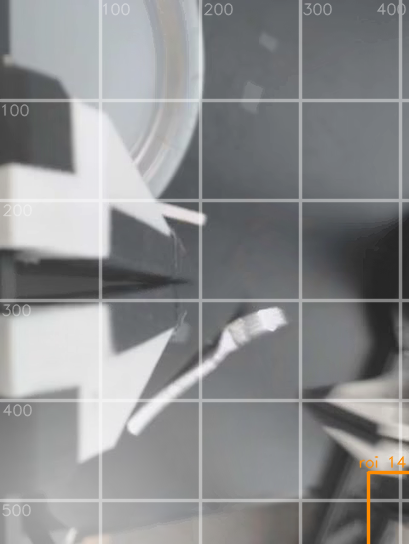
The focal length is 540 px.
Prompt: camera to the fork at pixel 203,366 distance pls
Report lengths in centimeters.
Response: 43.7

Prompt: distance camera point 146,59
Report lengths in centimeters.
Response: 33.8

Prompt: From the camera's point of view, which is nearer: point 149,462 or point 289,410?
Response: point 149,462

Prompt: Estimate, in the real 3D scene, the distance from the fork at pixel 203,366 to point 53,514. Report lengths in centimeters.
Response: 15.7

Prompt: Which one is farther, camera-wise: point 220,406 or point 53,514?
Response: point 220,406

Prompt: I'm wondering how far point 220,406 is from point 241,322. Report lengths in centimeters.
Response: 7.8

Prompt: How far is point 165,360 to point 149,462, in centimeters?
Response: 9.1

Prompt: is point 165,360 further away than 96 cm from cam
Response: no

